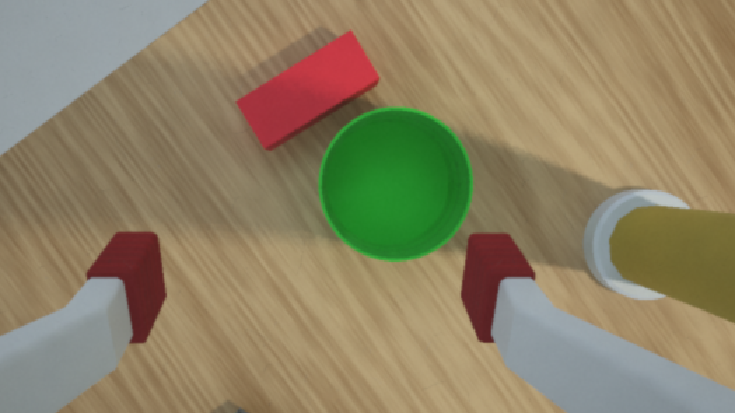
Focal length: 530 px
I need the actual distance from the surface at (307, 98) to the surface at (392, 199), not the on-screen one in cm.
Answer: 11.1
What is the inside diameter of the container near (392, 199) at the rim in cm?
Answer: 10.7
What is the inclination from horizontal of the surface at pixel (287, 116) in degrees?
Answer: 0
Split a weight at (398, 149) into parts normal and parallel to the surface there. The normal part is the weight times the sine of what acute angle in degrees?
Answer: 90
